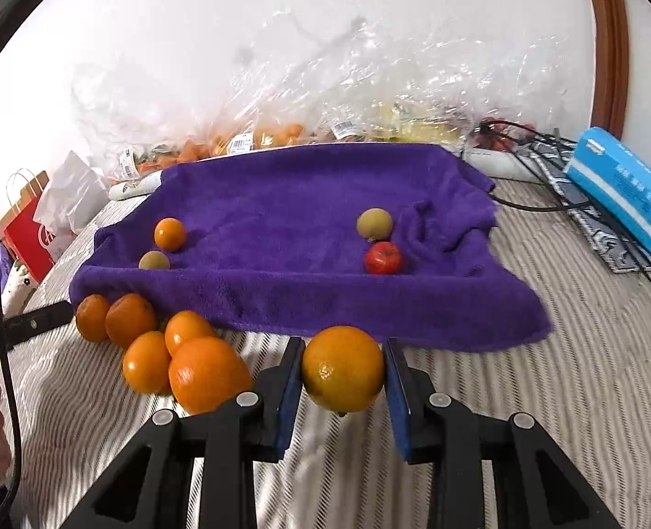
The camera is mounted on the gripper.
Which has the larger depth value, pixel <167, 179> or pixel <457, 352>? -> pixel <167, 179>
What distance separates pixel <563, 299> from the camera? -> 15 centimeters
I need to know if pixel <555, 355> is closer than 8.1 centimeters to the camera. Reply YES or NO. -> NO
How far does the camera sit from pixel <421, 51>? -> 29 centimeters
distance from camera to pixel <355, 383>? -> 9 centimeters
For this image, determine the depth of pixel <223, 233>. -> 25 centimeters
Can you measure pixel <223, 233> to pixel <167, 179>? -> 15 centimeters
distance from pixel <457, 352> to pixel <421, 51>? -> 38 centimeters
